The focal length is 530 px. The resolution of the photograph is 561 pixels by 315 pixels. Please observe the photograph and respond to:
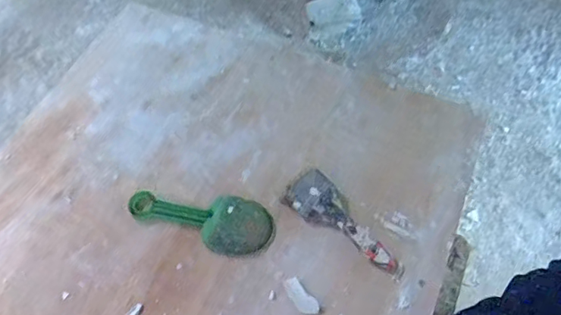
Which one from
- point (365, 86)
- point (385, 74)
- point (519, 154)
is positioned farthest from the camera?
point (385, 74)

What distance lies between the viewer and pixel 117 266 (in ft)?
2.110

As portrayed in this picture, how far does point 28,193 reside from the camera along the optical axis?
689 mm

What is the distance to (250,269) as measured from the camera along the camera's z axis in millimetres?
634

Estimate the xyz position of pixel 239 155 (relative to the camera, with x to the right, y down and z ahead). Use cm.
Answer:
(-5.6, -0.3, 72.6)

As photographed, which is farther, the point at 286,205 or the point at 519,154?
the point at 519,154

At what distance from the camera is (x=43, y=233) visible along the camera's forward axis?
66.1 cm

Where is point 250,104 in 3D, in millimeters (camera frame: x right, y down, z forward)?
(-44, -78, 780)

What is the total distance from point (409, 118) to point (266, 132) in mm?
209

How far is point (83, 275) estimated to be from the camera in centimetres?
63.5

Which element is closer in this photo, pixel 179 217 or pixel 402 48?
pixel 179 217

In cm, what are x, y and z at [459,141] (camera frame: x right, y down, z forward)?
(25.1, -2.3, 74.3)

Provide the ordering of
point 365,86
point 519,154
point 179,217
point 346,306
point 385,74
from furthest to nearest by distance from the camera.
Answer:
point 385,74 > point 519,154 > point 365,86 > point 179,217 > point 346,306

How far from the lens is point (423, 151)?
2.370ft

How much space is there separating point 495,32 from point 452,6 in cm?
18.5

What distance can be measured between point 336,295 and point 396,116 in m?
0.283

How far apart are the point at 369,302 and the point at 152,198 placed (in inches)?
11.68

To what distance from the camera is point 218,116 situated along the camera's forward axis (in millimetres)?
763

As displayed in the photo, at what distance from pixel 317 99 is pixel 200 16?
153.1 cm

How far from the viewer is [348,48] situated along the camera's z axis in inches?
79.41

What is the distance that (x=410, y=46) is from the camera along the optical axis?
6.393 feet

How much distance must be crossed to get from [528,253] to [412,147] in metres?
0.944

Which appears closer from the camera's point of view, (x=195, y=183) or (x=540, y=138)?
(x=195, y=183)
